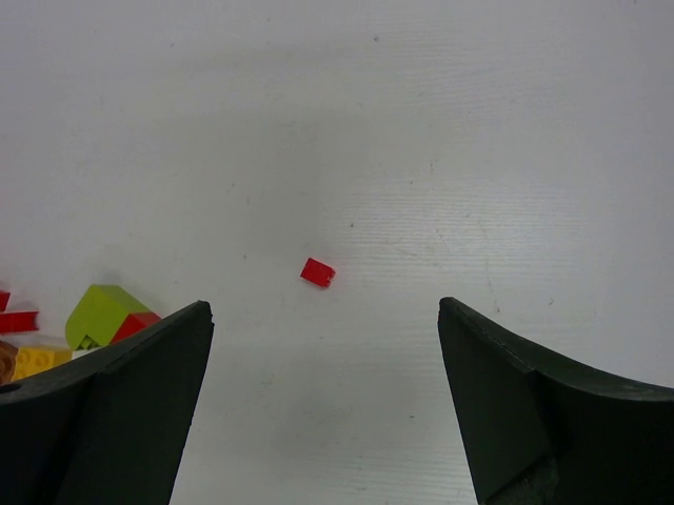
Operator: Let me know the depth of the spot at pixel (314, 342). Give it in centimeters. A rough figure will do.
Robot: 31
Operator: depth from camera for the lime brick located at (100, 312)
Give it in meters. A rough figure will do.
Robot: 0.30
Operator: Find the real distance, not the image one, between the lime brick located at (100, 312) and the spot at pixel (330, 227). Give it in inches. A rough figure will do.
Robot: 7
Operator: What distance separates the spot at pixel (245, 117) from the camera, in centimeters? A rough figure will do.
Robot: 34
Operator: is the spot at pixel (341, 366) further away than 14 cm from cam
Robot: yes
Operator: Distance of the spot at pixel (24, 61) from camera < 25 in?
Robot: yes
